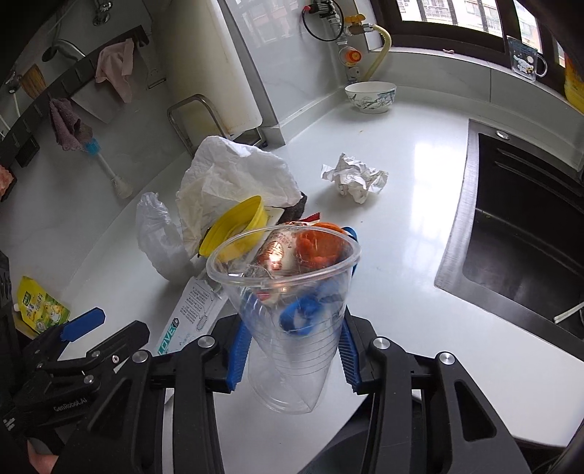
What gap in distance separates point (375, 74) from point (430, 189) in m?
0.417

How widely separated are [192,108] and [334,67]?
373mm

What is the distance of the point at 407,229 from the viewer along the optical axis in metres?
0.215

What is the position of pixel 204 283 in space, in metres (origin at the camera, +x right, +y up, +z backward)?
(-0.086, -0.034, -0.202)

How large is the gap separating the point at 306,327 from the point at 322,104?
1.671 feet

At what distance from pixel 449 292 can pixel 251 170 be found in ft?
0.696

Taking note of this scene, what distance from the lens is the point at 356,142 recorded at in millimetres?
345

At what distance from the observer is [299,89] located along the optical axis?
1.275 ft

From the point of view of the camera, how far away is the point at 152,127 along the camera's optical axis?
1.310 ft

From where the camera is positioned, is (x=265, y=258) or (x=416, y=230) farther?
(x=416, y=230)

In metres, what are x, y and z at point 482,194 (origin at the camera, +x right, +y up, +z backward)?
(0.246, 0.071, -0.207)

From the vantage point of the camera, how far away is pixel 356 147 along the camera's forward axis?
0.334 meters

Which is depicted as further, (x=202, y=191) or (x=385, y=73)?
(x=385, y=73)

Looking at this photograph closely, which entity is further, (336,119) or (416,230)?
(336,119)

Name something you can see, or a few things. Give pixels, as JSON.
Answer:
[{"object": "crumpled paper", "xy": [356, 179]}, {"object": "clear cup", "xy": [288, 310]}]

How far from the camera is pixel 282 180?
0.201m

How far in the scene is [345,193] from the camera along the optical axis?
0.262 m

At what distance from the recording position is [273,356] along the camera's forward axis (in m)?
0.097
